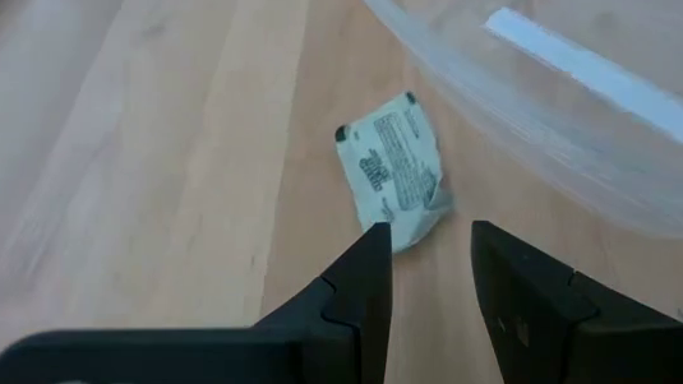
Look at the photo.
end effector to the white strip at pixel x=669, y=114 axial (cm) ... 2.5
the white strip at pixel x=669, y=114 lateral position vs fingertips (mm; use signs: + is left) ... -74
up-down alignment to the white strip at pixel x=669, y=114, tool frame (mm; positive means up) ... 27
